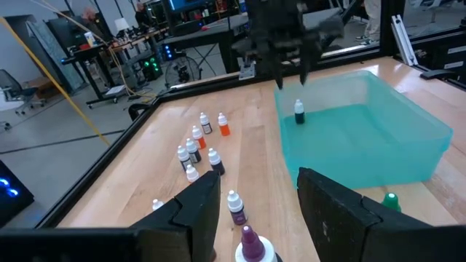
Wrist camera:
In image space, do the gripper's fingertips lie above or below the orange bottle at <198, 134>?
The gripper's fingertips appear below the orange bottle at <198, 134> in the 2D image.

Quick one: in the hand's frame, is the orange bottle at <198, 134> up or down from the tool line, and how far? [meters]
Shift 0.112 m down.

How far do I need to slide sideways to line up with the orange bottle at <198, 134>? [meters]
Approximately 0.087 m left.

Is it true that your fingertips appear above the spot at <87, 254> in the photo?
Yes.

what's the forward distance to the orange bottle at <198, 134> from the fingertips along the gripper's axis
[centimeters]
Approx. 36.0 cm.

